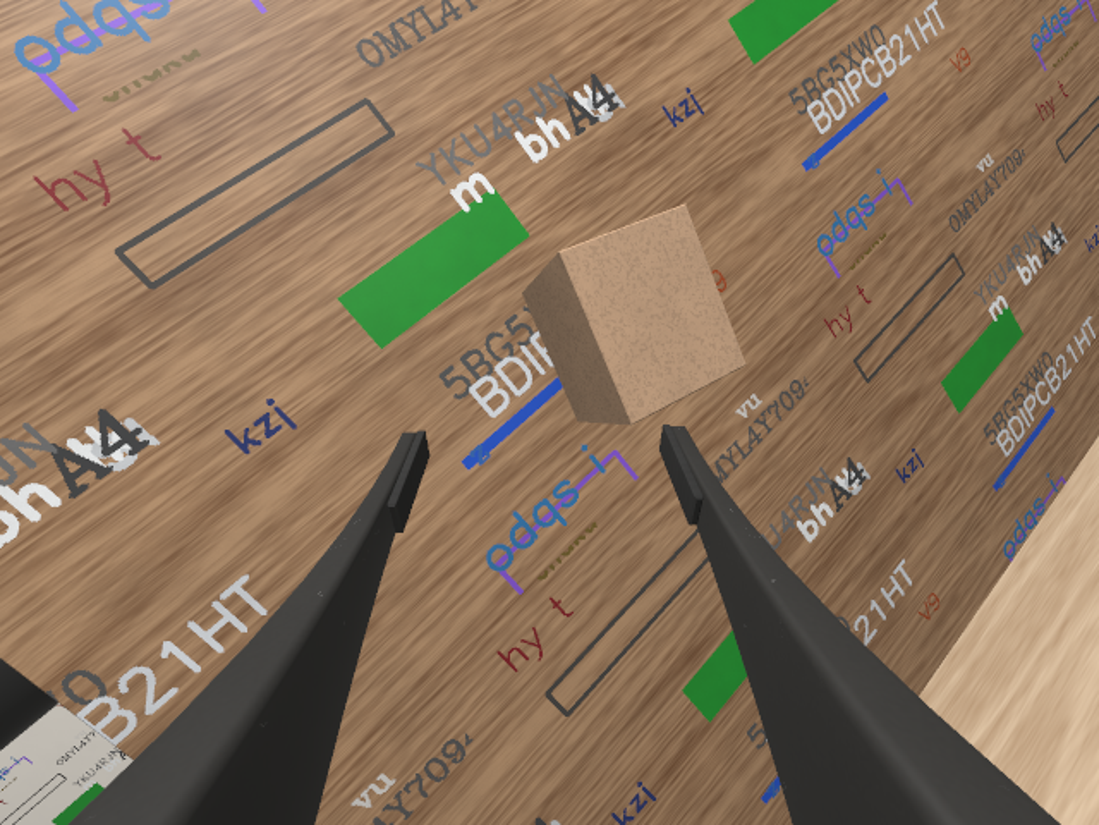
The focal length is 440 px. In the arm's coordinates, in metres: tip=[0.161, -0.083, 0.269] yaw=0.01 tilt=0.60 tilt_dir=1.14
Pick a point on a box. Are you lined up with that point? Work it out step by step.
Box: at (634, 320)
Where the gripper would land if it went straight down: (471, 423)
Gap right in the picture ≈ 0.080 m
Gap up in the picture ≈ 0.056 m
Picture right, in the arm's axes = (cos(yaw), sin(yaw)) = (cos(0.01), sin(0.01)) = (1.000, 0.010)
Picture up, in the arm's axes = (-sin(yaw), cos(yaw)) = (-0.010, 1.000)
Move = gap right · picture right + gap up · picture up = 0.080 · (1.000, 0.010) + 0.056 · (-0.010, 1.000) = (0.079, 0.057) m
New position = tip + move = (0.161, -0.083) + (0.079, 0.057) = (0.240, -0.026) m
Length of the move = √(0.079² + 0.057²) = 0.097 m
Lined up (within 0.02 m)? 0.097 ≥ 0.02, so no
